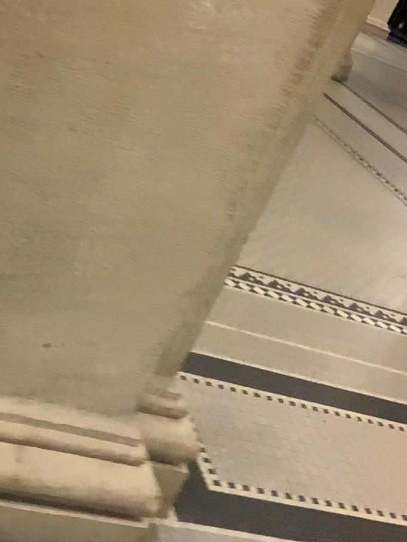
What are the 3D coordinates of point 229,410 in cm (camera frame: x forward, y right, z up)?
(260, 7, -38)

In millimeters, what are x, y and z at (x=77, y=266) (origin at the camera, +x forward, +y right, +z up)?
(1581, -215, 8)

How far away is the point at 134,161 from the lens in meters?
1.51

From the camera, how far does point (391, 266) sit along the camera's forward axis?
4.43m

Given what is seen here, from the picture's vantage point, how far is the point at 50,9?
1340 mm

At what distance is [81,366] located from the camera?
5.55 feet

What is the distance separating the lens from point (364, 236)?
15.2ft

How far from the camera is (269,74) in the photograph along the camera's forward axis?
4.92 feet

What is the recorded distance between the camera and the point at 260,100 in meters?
1.52

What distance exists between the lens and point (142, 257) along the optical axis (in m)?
1.61

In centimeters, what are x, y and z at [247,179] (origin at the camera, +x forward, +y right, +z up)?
(163, 8, 16)

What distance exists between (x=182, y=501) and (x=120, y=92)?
3.45 ft

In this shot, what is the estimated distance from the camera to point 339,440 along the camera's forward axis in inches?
107
